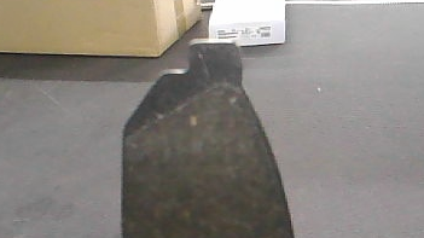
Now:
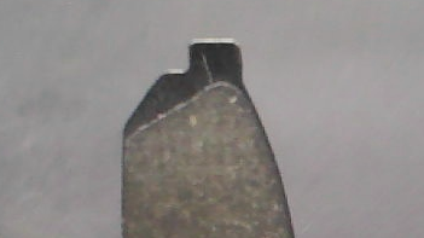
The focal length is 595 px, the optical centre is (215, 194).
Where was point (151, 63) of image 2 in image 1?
hidden
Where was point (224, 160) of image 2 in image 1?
moved
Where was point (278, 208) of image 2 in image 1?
moved
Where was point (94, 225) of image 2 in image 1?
out of view
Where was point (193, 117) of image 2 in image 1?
moved
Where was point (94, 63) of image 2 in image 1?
[87, 178]
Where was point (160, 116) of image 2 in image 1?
moved
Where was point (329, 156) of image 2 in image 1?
out of view
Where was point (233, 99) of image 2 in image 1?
moved
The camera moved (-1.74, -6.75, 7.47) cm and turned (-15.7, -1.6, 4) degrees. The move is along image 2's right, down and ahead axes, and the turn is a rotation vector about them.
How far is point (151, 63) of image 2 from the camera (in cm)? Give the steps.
Match in image 1: hidden, so can't triangulate
Depth ≈ 58.9 cm
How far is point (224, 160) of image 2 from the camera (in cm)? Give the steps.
Match in image 1: it moved, so can't triangulate
Depth ≈ 12.7 cm
